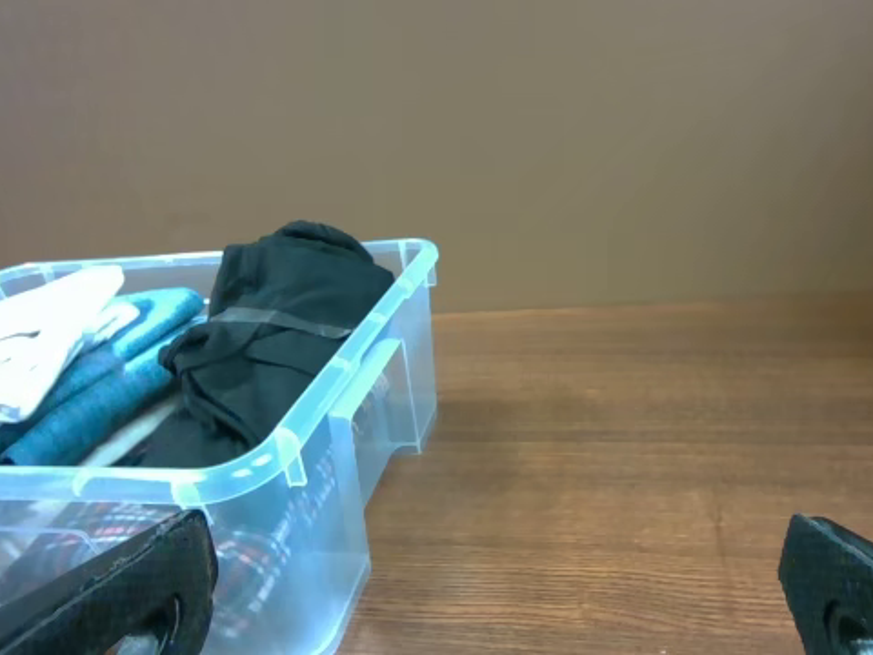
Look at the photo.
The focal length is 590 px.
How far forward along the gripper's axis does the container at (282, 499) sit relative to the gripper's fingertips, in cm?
11 cm
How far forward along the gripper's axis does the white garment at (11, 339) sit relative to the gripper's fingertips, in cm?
22 cm
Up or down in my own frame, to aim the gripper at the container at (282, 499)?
Down
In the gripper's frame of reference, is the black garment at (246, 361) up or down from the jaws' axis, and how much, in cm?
8 cm down
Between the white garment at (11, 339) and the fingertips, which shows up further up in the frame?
The white garment at (11, 339)
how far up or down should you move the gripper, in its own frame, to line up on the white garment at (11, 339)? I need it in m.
0.07 m down
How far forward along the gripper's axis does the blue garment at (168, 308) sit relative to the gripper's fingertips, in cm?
29 cm
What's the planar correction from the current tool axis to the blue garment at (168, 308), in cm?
23 cm left, then 8 cm down
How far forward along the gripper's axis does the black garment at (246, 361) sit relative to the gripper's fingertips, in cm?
21 cm
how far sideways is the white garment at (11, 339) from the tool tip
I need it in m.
0.29 m left
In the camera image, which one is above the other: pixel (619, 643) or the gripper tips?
The gripper tips
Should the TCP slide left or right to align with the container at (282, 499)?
Left
